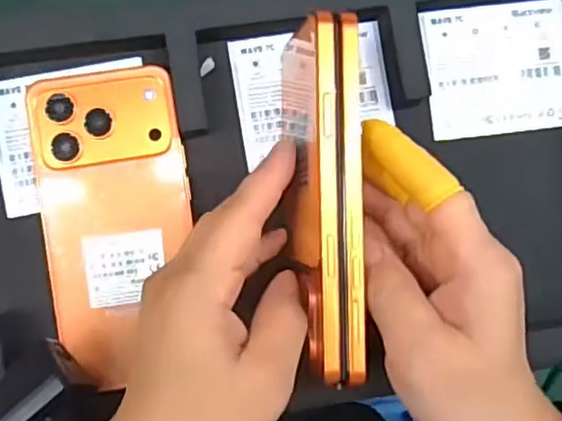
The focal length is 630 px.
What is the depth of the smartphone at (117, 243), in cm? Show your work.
Opposite edges: (78, 75), (123, 387)
Real size across the view ≈ 16.5 cm
Apparent size = √((123 − 78)² + (387 − 75)²) = 315 px
Distance from the camera = focal length × real size ÷ apparent size = 630 × 16.5 ÷ 315 = 33.0 cm
